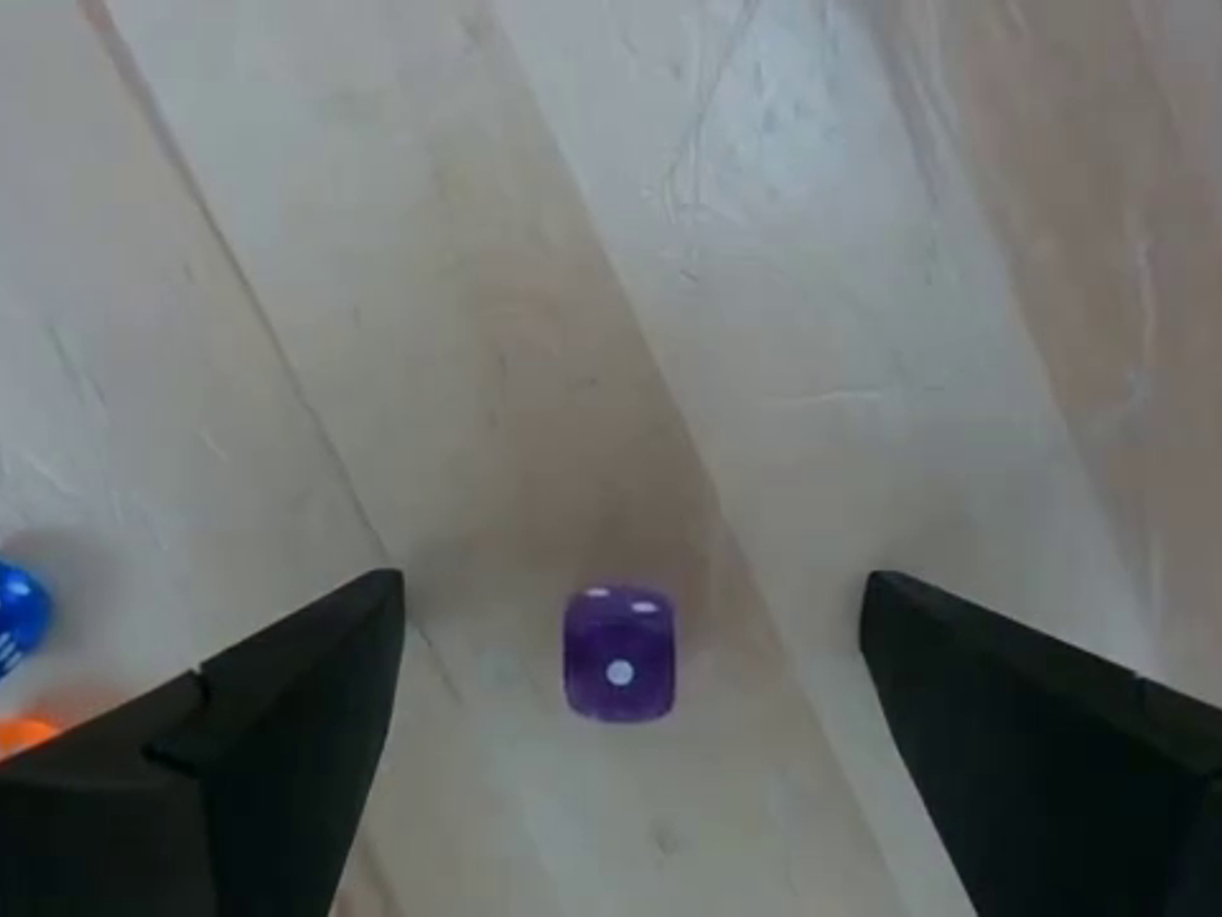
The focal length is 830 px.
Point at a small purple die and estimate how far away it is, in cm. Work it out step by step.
Pixel: (619, 653)
Edges: (619, 587), (619, 722)
Apparent span = 722 − 587 = 135 px
Real span ≈ 1.7 cm
Depth = focal length × real span ÷ apparent span = 830 × 1.7 ÷ 135 = 10.5 cm
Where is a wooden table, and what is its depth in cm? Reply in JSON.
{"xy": [813, 304], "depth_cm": 10.3}
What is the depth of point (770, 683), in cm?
11.1
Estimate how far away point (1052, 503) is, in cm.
10.5
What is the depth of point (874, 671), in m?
0.105
